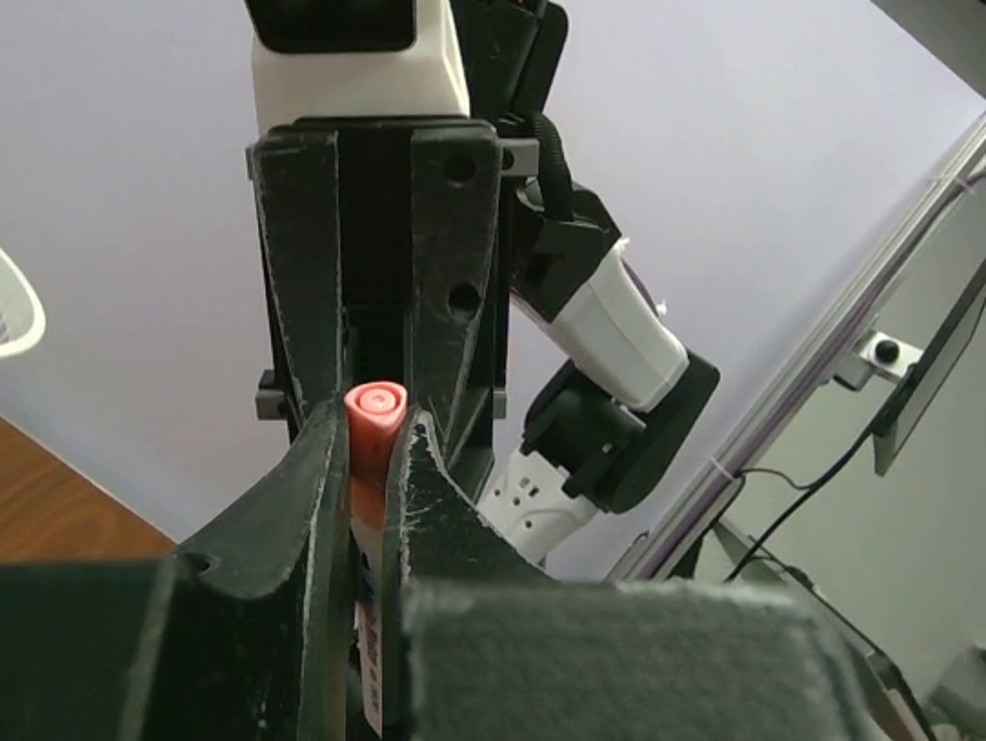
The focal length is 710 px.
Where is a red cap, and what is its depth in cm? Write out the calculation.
Pixel: (377, 405)
Edges: (376, 383), (376, 525)
Size in pixels = 525 - 383 = 142 px
Actual size ≈ 2.7 cm
Depth = focal length * actual size / size in pixels = 710 * 2.7 / 142 = 13.5 cm
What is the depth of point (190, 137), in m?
0.785
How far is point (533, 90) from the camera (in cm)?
27.1
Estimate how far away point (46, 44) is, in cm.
78.1
